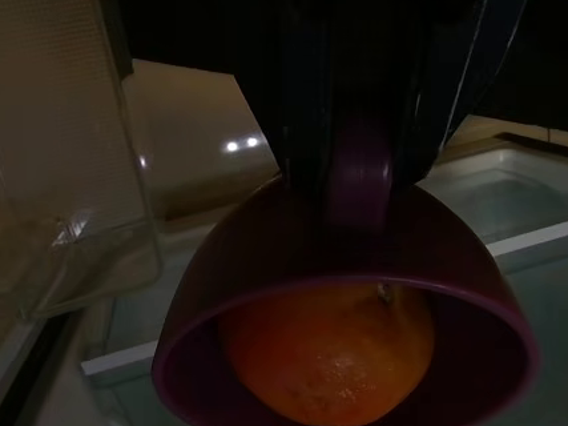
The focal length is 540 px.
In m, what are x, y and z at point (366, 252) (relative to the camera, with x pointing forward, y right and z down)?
(0.081, 0.012, 0.006)

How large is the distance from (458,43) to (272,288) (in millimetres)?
41

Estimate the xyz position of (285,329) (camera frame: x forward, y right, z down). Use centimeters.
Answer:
(10.3, 0.0, 2.2)

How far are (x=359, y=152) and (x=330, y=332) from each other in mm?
40

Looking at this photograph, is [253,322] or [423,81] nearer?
[423,81]

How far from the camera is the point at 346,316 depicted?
10.1 centimetres

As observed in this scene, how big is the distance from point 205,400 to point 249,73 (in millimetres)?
75

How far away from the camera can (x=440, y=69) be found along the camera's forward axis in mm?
69

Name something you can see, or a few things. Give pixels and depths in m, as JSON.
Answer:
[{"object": "loose orange", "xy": [327, 349], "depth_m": 0.102}]

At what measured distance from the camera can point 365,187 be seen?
0.08 meters

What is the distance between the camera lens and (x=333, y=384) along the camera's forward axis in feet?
0.34

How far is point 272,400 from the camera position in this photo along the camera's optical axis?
10.9 cm

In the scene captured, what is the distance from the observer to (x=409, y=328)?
0.358 ft

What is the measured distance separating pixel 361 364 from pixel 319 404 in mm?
12

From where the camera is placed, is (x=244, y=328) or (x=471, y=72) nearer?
(x=471, y=72)

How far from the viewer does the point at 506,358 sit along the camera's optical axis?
0.11 metres

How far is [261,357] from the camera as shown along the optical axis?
106 mm
